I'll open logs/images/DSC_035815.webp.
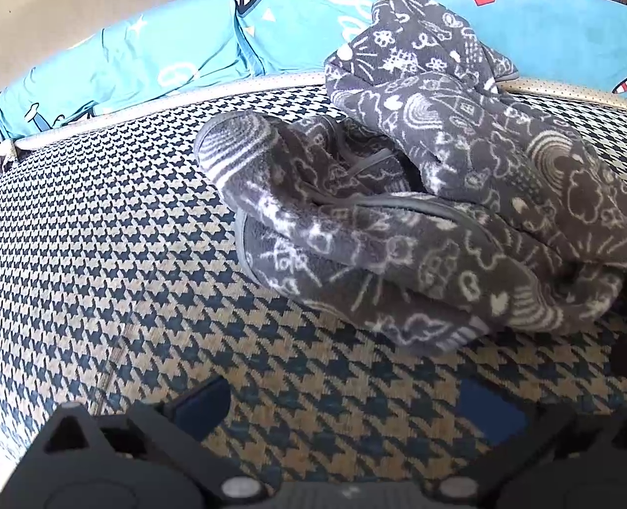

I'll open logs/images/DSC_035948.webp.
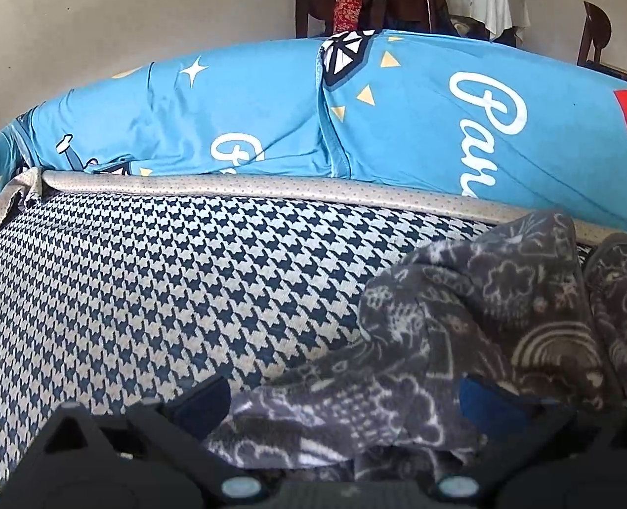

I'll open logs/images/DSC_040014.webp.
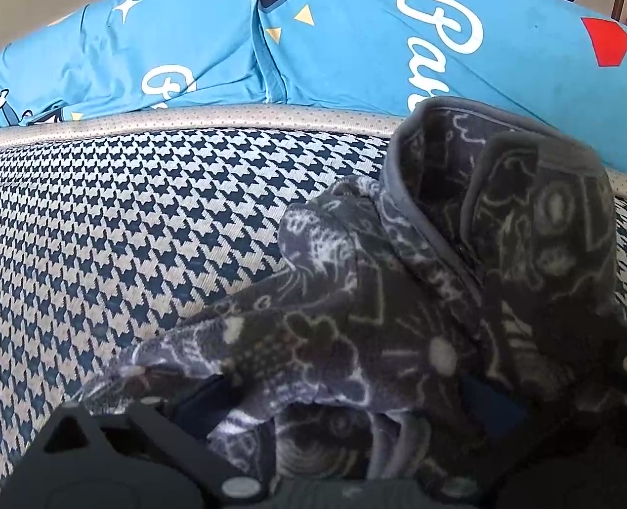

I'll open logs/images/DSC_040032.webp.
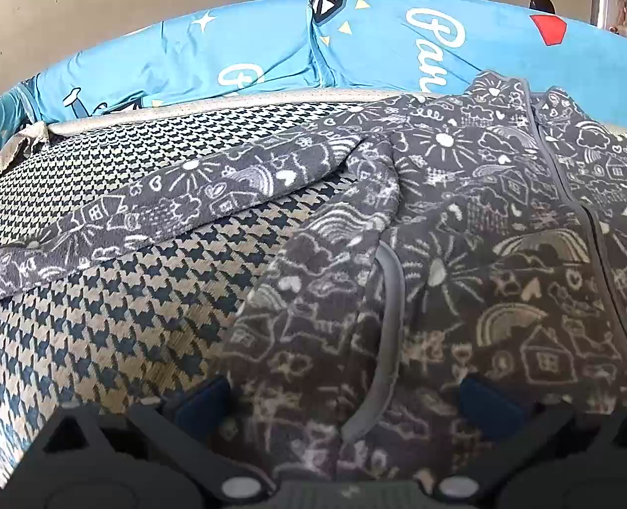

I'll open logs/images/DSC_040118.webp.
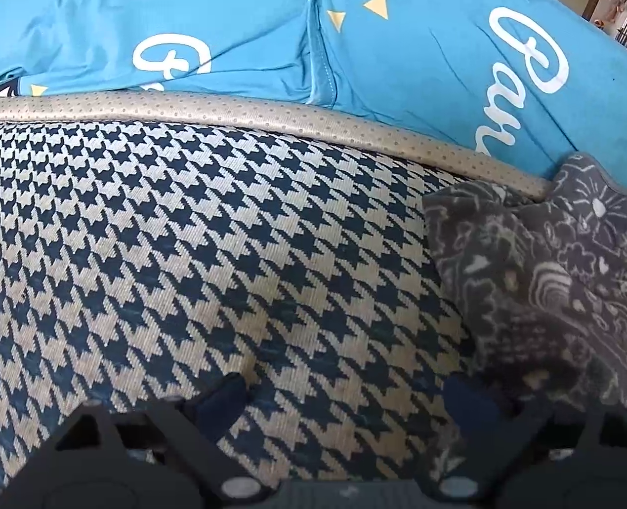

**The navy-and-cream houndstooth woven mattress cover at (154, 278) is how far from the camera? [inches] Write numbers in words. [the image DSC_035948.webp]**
Fourteen inches

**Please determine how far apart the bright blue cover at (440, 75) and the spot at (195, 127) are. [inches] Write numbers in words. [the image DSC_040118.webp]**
Eight inches

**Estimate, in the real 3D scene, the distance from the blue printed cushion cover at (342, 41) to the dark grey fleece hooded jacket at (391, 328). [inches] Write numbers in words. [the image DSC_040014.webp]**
Twelve inches

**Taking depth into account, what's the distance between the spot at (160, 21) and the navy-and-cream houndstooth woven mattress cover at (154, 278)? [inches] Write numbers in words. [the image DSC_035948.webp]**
Fifty-two inches

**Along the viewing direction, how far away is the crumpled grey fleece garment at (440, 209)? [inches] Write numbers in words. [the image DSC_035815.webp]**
Seven inches

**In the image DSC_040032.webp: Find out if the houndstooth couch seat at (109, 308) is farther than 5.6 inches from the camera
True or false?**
True

